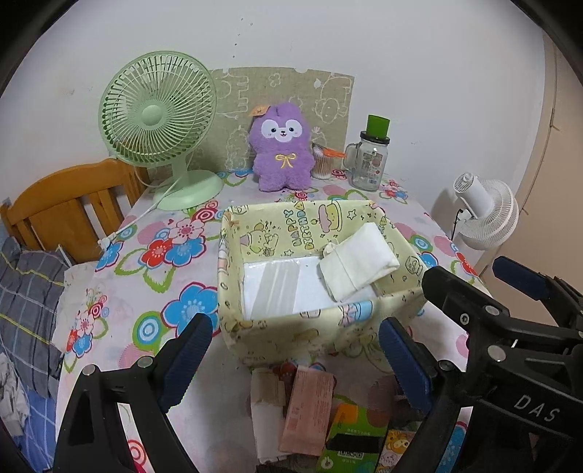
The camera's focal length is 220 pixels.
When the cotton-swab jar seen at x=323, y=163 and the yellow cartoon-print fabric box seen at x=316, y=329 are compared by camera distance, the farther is the cotton-swab jar.
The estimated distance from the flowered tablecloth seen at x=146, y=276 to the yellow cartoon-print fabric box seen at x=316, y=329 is 27.5 cm.
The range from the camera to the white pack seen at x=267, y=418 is 16.2 cm.
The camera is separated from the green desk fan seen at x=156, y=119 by 25.4 cm.
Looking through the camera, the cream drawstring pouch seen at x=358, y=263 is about 25.0 cm away.
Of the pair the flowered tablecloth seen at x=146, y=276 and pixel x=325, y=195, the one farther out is pixel x=325, y=195.
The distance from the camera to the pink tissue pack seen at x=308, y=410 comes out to 17.1 cm.
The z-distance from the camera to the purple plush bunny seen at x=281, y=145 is 43.9 cm.
